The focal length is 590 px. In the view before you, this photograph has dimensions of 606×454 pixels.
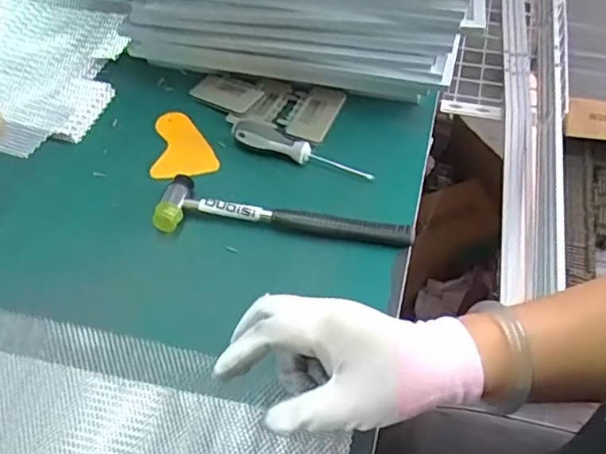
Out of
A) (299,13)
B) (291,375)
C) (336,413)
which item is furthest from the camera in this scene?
(299,13)

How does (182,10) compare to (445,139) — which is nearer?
(182,10)

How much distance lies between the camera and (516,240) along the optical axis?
41.28 inches

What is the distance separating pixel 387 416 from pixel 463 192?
3.064 feet

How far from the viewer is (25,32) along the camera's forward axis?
28.83 inches

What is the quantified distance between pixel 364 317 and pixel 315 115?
33.6 centimetres

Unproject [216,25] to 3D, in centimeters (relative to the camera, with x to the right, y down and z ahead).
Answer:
(-8.8, -20.5, 59.7)

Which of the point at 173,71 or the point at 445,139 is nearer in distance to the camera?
the point at 173,71

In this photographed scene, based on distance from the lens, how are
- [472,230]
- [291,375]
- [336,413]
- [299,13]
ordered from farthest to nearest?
[472,230], [299,13], [291,375], [336,413]

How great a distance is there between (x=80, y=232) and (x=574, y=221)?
35.00 inches

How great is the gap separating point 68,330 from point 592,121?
1097mm

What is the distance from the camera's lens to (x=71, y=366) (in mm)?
388

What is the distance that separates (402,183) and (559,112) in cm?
44.4

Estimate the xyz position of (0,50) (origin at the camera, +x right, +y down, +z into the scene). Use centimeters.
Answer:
(-36.5, -21.3, 70.9)

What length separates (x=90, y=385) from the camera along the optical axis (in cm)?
38.7

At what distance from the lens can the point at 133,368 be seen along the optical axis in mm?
392

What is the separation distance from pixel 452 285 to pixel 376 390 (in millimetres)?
942

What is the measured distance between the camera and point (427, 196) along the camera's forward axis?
122.8 centimetres

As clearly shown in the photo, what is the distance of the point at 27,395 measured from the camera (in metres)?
0.38

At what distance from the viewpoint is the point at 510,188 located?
1021 mm

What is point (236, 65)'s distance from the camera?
0.64 metres

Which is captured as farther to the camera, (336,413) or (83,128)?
(83,128)

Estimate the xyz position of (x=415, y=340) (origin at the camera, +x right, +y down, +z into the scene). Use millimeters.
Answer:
(72, 73, 374)
